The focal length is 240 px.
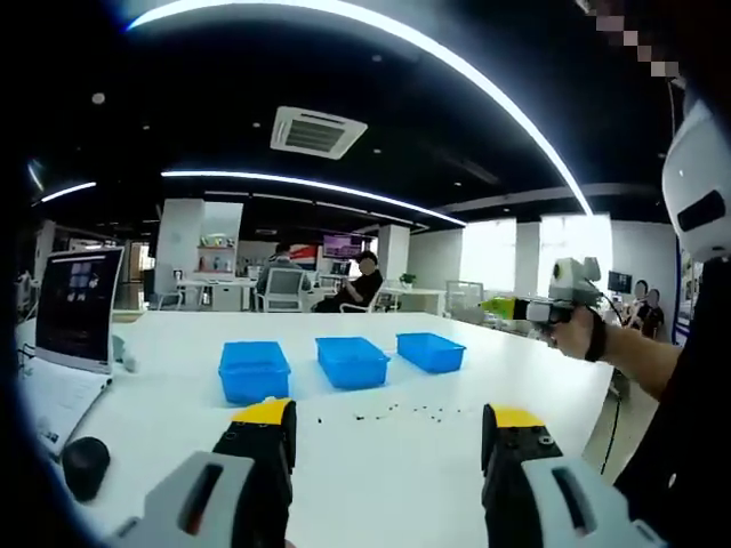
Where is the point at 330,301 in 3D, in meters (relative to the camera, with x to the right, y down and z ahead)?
(-0.569, 0.070, 2.624)

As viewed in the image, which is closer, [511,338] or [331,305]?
[511,338]

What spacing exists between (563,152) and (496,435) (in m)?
3.287

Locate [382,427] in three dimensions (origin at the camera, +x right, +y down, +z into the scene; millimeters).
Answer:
(0, 185, 302)

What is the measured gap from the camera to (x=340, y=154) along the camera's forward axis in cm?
254.8

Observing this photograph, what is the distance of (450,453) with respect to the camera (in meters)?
0.243

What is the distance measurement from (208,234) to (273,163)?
5.269 feet

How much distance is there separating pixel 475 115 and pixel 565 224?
2.949m

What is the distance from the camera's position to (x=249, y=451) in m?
0.062

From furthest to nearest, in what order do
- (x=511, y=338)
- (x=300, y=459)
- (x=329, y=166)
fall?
1. (x=329, y=166)
2. (x=511, y=338)
3. (x=300, y=459)

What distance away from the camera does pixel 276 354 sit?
44.9 cm

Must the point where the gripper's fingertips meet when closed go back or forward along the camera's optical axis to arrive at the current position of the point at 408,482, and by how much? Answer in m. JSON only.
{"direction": "forward", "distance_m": 0.072}

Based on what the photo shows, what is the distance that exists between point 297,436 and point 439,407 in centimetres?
23.3

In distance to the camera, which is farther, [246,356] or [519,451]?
[246,356]

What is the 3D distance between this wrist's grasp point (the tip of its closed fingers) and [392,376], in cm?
39.1

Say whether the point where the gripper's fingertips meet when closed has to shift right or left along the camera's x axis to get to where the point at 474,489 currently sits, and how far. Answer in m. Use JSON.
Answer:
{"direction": "right", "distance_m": 0.100}

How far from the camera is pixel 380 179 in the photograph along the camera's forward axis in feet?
11.558

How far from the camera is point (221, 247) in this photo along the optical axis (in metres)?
3.237

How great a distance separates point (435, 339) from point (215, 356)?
0.587 meters

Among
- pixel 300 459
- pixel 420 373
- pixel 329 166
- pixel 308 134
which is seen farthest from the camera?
pixel 329 166

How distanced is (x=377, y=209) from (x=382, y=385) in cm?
480.8

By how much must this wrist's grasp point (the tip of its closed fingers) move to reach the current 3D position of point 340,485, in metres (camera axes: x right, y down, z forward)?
(-0.039, 0.141, 0.059)

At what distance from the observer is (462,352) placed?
558 mm

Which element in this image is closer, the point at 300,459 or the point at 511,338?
the point at 300,459

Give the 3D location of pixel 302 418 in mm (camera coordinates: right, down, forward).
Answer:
(-115, 176, 300)

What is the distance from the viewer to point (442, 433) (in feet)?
0.952

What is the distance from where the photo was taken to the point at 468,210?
447.2 centimetres
